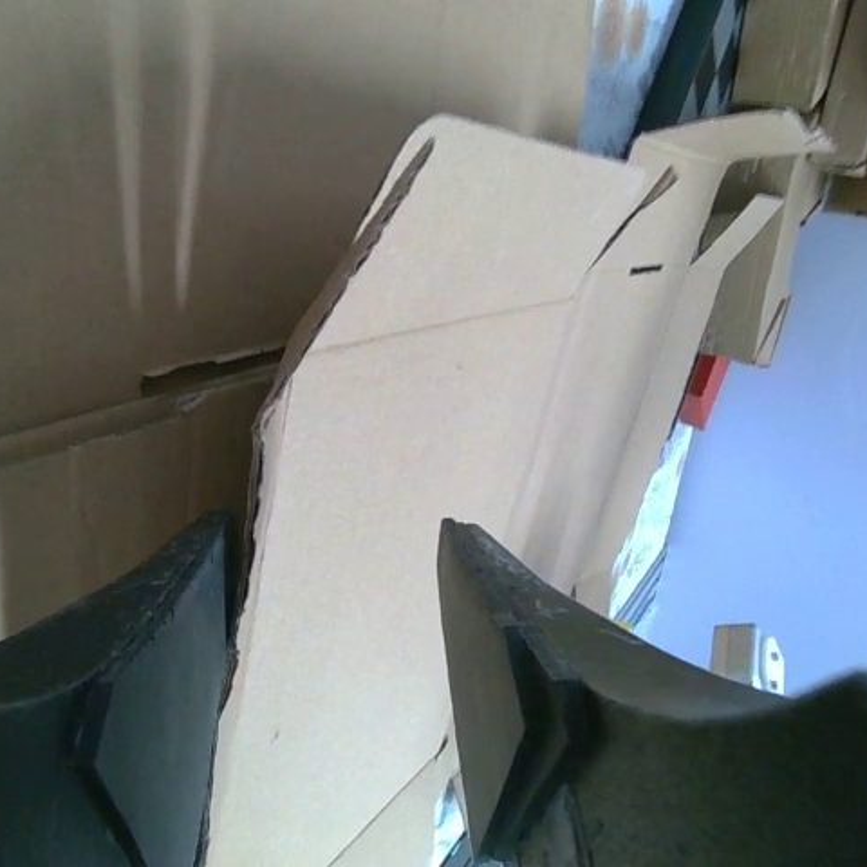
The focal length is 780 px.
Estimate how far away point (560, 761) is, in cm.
7.1
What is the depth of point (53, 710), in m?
0.062
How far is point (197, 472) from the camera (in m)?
0.193
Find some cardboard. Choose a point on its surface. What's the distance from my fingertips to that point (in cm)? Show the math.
Where the fingertips would meet: at (344, 540), depth ≈ 14.9 cm
Cardboard: at (790, 37), depth ≈ 47.4 cm
Forward = object depth − fingertip depth = 47.4 − 14.9 = 32.5 cm
Right of the fingertips ≈ 27.0 cm
Down from the fingertips ≈ -26.9 cm
Total distance = √(forward² + right² + down²) = √(32.5² + 27.0² + (-26.9)²) = 50.1 cm
